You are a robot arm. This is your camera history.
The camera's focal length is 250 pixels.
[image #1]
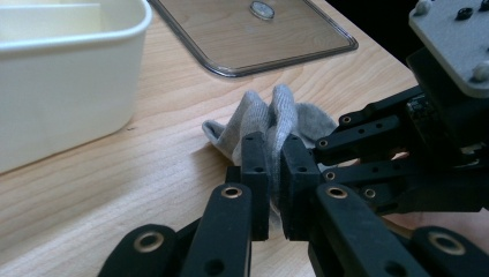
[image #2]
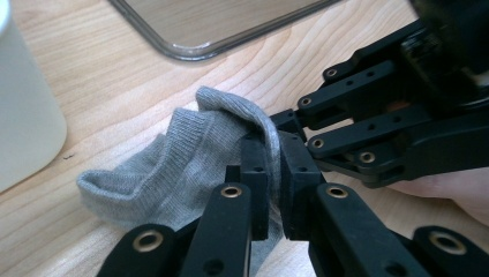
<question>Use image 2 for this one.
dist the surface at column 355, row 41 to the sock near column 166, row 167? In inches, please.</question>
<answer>About 9.8 inches.</answer>
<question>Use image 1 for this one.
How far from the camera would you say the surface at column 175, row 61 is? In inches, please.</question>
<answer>About 8.8 inches.</answer>
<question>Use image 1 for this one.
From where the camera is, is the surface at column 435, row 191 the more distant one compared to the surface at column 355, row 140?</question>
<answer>Nope.</answer>
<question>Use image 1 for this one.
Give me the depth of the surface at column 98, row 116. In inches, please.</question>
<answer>About 5.3 inches.</answer>
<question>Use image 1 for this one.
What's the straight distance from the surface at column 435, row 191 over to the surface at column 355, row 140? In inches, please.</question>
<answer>About 1.9 inches.</answer>
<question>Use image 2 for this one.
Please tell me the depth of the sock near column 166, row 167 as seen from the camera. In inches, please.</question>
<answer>About 4.0 inches.</answer>
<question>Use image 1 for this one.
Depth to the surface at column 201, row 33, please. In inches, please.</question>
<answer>About 10.4 inches.</answer>
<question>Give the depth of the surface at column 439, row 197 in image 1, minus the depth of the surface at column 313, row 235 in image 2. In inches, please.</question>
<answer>1.0 inches.</answer>
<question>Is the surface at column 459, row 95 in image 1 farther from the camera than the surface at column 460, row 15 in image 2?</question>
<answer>Yep.</answer>
